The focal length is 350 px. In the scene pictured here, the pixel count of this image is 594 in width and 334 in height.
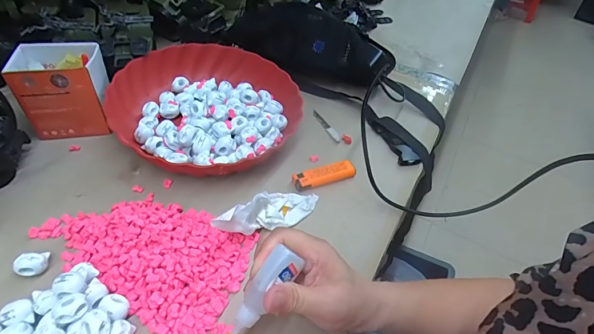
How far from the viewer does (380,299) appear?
0.994 feet

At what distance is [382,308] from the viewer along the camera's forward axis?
30.1 centimetres

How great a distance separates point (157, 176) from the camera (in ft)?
1.413

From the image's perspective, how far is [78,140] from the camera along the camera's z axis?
46.0 cm

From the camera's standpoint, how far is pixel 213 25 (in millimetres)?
601

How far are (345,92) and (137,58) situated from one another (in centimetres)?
31.9

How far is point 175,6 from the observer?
62.4 cm

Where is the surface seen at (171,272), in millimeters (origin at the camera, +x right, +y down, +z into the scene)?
(-118, 99, 332)

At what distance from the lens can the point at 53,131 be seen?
45.5cm

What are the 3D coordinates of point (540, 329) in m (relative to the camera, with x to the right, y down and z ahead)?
(0.163, 0.108, 0.236)

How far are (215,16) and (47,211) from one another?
0.395 m

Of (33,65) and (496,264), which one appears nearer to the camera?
(33,65)

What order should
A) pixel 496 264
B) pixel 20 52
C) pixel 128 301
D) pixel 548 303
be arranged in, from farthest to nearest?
pixel 496 264 → pixel 20 52 → pixel 128 301 → pixel 548 303

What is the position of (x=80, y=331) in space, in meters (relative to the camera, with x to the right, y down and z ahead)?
(-0.174, 0.132, 0.283)

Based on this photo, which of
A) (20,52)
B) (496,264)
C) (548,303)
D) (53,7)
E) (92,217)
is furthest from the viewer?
(496,264)

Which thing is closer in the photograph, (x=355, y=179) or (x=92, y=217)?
(x=92, y=217)

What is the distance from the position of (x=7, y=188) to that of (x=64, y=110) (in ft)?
0.357

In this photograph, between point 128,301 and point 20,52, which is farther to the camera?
point 20,52

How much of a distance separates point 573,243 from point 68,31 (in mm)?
622

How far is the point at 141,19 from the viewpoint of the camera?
1.720ft

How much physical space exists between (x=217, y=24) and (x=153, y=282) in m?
0.450

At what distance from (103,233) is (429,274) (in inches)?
41.66

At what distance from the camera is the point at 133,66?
489 mm
